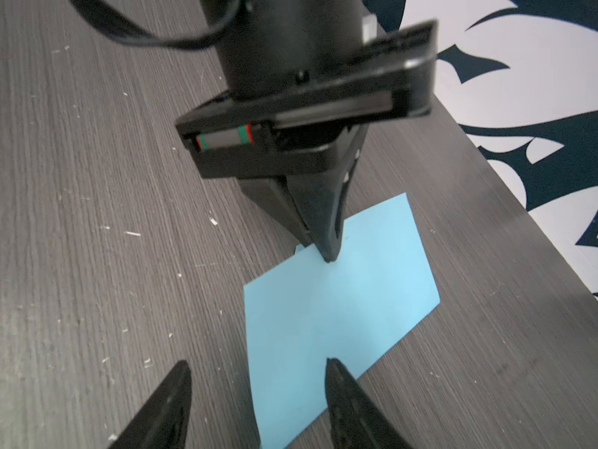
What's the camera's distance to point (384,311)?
The camera sees point (384,311) at a depth of 22.0 cm.
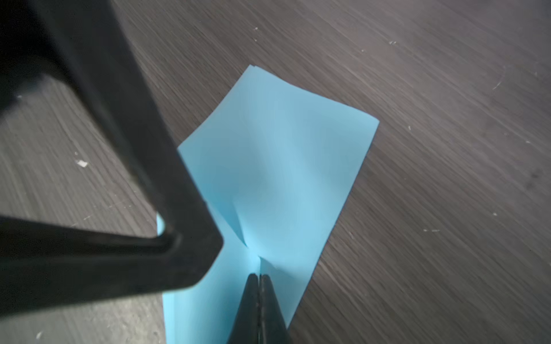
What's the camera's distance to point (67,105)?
The camera sees point (67,105) at a depth of 13.0 cm.
